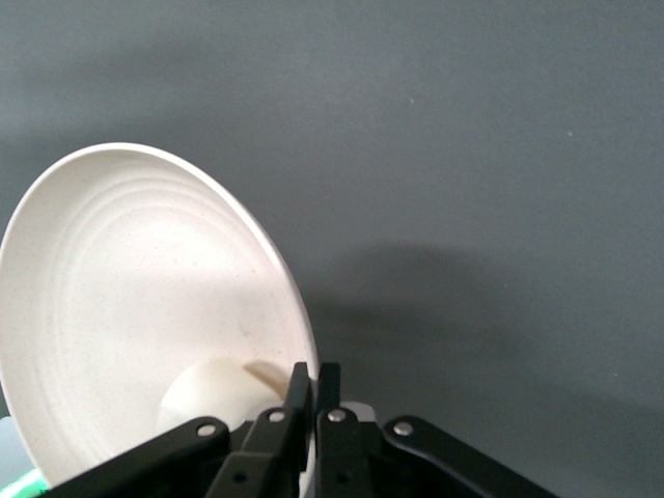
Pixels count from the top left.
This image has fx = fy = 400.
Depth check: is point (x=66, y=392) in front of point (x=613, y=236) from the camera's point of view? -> yes
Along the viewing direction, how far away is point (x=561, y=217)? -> around 26.1 cm
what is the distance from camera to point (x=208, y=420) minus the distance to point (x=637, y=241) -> around -12.9 cm
